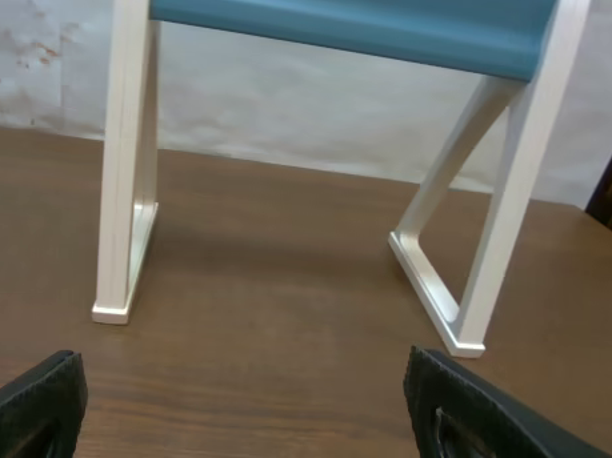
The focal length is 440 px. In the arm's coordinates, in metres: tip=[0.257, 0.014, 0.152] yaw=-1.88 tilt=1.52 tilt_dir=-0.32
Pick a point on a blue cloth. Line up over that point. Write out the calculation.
Blue cloth: at (464, 24)
Where the gripper would land: below the picture
Offset right in the picture ≈ 0.133 m
Offset up in the picture ≈ 0.252 m
Picture right, in the arm's axes = (cos(yaw), sin(yaw)) = (cos(-1.88), sin(-1.88)) = (-0.304, -0.953)
Picture up, in the arm's axes = (-sin(yaw), cos(yaw)) = (0.953, -0.304)
Move = offset right × picture right + offset up × picture up = 0.133 × (-0.304, -0.953) + 0.252 × (0.953, -0.304) = (0.200, -0.203) m
Target = tip + move = (0.257, 0.014) + (0.200, -0.203) = (0.457, -0.189) m
Length of the move = √(0.200² + (-0.203)²) = 0.285 m
Lined up already (within 0.02 m)? 0.285 ≥ 0.02, so no
